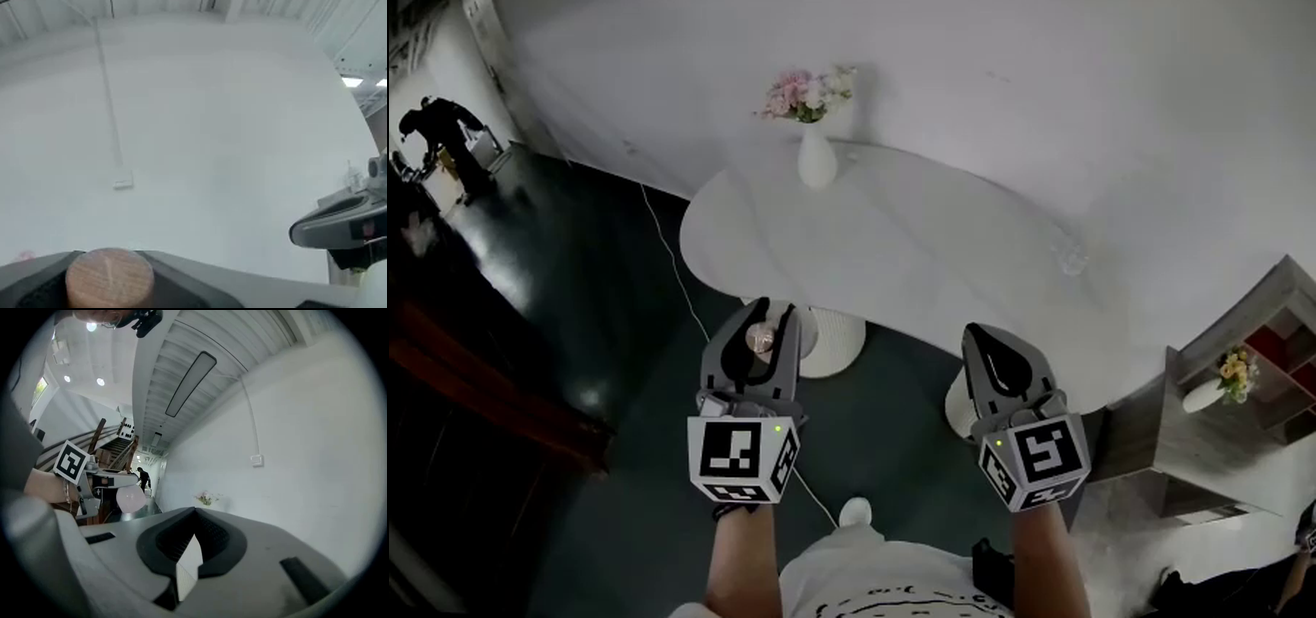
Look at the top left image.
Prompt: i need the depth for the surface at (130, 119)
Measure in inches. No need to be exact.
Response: 37 in.

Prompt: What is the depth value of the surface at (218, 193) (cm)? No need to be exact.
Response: 94 cm.

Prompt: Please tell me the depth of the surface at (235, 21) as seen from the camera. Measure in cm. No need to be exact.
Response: 150 cm.

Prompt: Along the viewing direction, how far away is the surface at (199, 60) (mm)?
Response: 1226 mm.

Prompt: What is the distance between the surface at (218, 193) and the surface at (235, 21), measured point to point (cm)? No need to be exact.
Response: 139 cm.

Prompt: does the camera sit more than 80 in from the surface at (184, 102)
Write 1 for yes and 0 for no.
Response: 0

